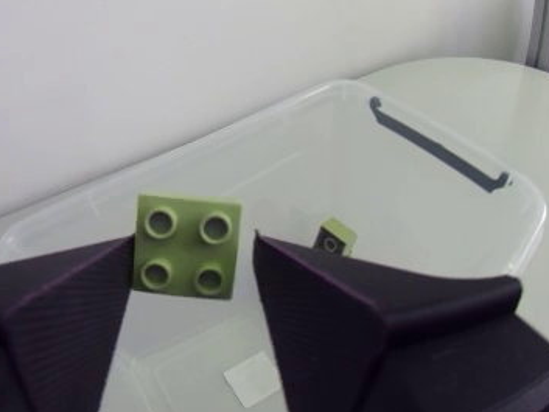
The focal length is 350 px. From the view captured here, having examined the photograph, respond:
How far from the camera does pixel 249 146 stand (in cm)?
23.6

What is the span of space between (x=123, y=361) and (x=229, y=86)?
16.18 inches

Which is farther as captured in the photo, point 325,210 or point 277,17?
point 277,17

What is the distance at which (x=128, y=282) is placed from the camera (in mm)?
93

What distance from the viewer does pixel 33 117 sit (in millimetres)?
375

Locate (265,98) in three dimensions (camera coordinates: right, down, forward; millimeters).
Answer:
(-12, -177, 567)

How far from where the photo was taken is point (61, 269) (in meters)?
0.06

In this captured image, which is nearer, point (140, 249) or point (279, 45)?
point (140, 249)

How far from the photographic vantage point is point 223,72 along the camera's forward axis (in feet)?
1.62

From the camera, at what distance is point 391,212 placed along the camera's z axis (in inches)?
11.30

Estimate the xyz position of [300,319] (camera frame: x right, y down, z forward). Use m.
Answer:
(0.007, 0.026, 0.078)

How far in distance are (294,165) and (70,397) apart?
233 millimetres

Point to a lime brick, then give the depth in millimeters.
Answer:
(187, 246), 100 millimeters

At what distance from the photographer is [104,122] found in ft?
1.45

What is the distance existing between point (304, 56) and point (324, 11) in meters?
0.09

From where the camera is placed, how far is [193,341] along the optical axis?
0.999 feet

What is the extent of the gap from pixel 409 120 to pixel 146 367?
29.8 cm

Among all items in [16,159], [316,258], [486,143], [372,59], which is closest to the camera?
[316,258]
